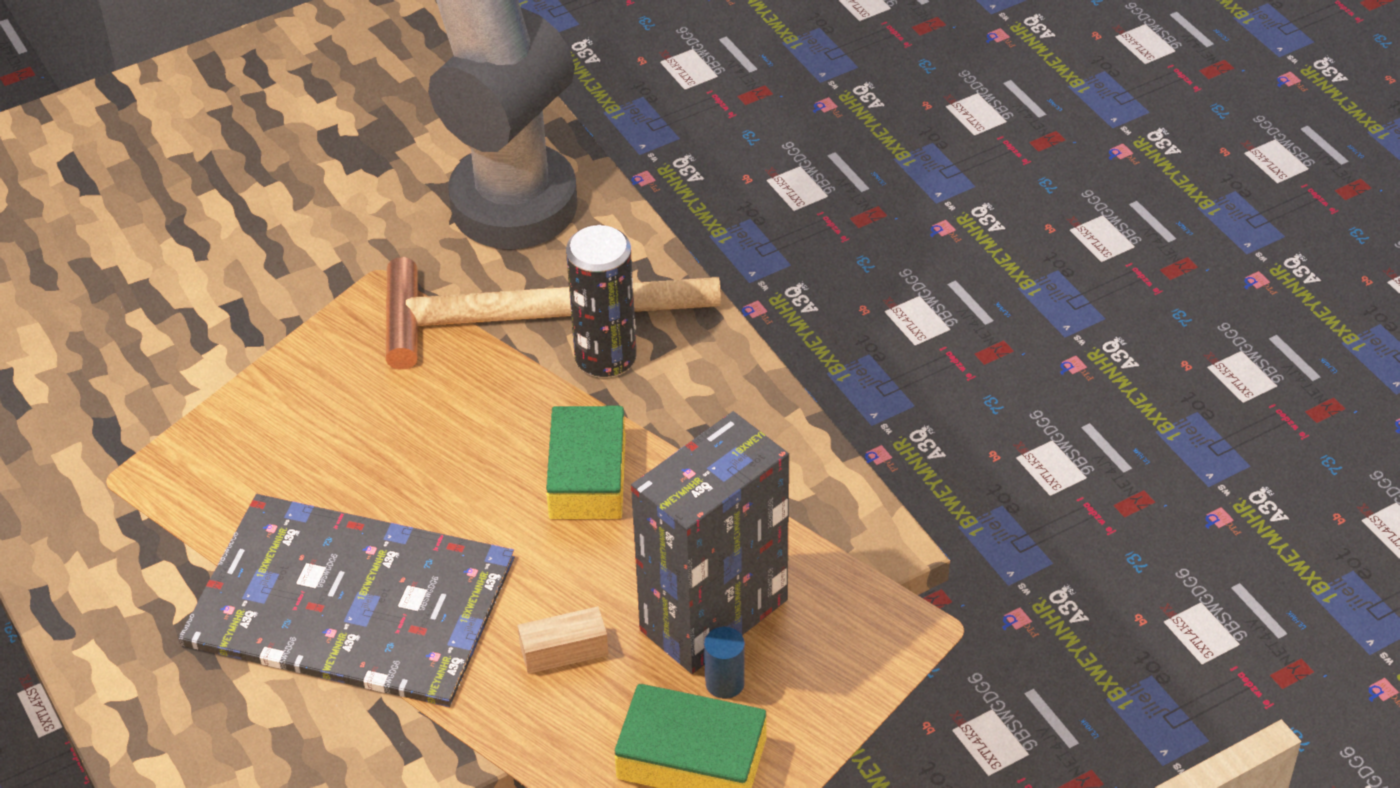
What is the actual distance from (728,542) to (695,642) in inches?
3.73

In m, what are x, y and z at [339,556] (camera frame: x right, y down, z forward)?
(-0.285, 0.128, 1.964)

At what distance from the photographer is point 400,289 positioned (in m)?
2.143

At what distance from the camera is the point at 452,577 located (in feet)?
6.390

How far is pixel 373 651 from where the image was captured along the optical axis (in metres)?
1.900

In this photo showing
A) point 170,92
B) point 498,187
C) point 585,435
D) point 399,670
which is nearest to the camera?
point 399,670

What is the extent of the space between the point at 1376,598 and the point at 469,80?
3.949 feet

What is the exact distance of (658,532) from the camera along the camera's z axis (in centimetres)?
180.2

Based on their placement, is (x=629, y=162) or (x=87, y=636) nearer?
(x=87, y=636)

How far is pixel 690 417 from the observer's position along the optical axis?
207.3 centimetres

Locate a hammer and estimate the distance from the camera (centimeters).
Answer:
[507, 305], 213.3 centimeters

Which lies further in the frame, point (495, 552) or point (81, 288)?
point (81, 288)

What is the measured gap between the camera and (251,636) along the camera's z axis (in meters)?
1.912

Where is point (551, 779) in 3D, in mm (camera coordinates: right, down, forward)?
(-109, 284, 1830)

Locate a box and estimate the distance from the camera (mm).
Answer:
(711, 538), 1797 mm

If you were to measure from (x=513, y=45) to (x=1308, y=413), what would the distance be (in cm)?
120.3

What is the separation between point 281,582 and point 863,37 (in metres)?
1.628

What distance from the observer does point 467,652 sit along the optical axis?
1.898 metres

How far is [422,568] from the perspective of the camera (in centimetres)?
195.4
